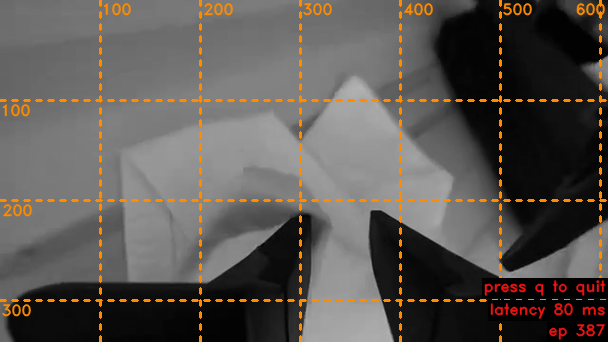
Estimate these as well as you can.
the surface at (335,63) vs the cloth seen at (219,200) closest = The cloth seen at (219,200)
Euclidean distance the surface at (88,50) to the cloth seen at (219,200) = 10.2 cm
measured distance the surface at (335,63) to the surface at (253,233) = 15.4 cm
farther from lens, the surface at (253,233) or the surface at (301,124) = The surface at (301,124)
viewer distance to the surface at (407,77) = 29.9 cm
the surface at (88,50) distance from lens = 15.7 cm
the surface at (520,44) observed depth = 27.7 cm
